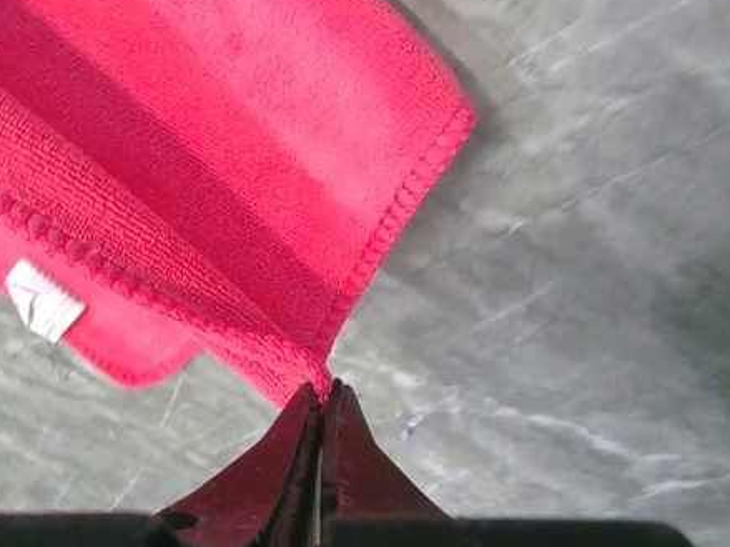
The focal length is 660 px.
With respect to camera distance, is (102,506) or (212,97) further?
(102,506)

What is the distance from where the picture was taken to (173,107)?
6.19 inches

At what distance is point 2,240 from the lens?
0.20 m

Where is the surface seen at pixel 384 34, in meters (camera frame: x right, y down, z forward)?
(0.004, -0.051, 0.144)

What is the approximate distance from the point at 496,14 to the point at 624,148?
0.04 meters

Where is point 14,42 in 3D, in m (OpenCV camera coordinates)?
(-0.078, -0.051, 0.146)

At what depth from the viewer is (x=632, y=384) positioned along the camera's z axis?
20.1 cm

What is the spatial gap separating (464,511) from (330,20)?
188mm

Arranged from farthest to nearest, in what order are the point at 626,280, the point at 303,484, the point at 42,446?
the point at 42,446
the point at 626,280
the point at 303,484

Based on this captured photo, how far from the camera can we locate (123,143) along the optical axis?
0.15 m

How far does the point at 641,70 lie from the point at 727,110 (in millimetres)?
22

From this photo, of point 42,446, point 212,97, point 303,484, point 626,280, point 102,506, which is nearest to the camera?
point 303,484

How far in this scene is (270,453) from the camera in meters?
0.10

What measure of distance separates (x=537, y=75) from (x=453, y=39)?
0.069 ft

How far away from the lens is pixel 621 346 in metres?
0.19

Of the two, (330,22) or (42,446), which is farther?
(42,446)

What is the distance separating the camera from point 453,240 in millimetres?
182

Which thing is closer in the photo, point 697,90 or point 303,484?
point 303,484

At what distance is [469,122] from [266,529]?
10.7cm

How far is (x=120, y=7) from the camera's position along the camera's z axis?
15.2 centimetres

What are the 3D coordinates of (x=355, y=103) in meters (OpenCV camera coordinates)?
(-0.002, -0.039, 0.152)

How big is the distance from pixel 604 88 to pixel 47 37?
12.8cm

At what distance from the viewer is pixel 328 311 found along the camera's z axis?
0.16 m
